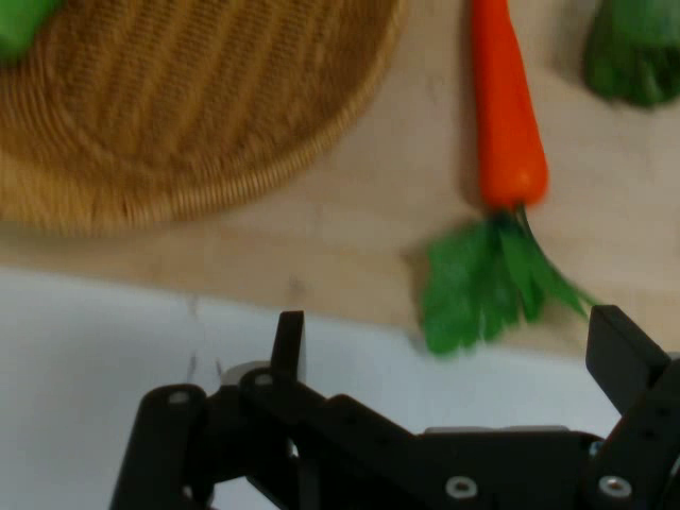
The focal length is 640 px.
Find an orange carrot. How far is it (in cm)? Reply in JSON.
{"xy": [508, 117], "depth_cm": 38.5}
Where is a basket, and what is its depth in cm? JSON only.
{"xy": [214, 201], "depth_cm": 36.1}
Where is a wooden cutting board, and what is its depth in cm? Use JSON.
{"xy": [352, 243], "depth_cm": 39.4}
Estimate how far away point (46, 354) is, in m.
0.37
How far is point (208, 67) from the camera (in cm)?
40.8
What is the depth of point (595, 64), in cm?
41.3
